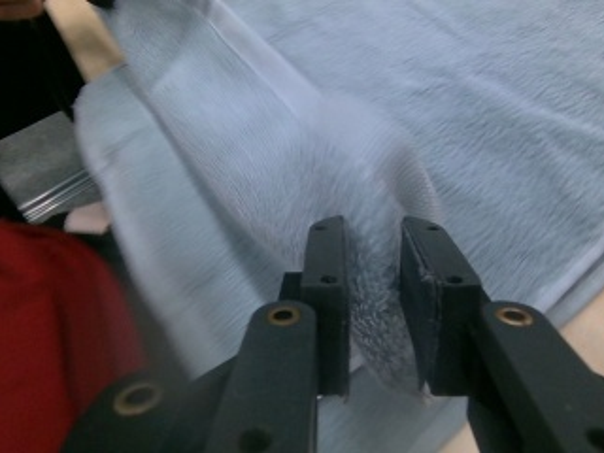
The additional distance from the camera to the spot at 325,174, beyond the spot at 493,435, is nine centimetres.
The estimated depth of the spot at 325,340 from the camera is eight centimetres.
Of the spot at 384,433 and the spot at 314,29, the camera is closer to the spot at 384,433.
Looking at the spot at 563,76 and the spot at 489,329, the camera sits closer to the spot at 489,329.
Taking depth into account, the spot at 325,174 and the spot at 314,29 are nineteen centimetres apart.
